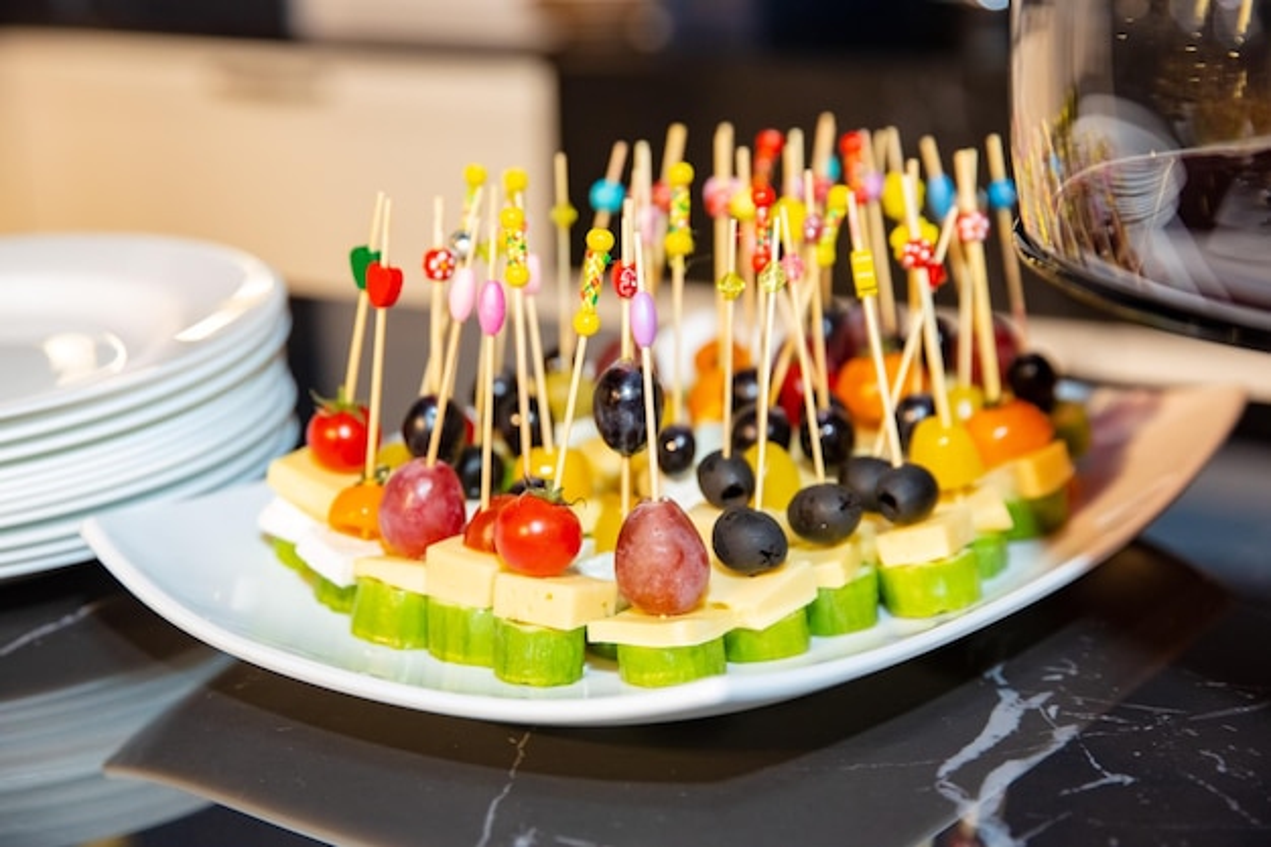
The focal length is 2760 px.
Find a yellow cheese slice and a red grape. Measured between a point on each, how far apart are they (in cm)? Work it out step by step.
Yellow cheese slice: at (660, 628), depth ~ 64.9 cm
Red grape: at (660, 559), depth ~ 65.3 cm
Offset in the image plane ~ 1.6 cm
Depth offset = 65.3 - 64.9 = 0.4 cm
Straight-line distance = sqrt(offset in the image plane**2 + depth offset**2) = sqrt(1.6**2 + 0.4**2) = 1.6 cm
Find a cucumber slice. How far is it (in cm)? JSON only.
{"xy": [671, 663], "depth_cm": 65.1}
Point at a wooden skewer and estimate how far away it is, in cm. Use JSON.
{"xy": [378, 354], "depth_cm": 73.1}
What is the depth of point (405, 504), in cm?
70.4
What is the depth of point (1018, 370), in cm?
80.8
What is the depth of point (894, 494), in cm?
71.3
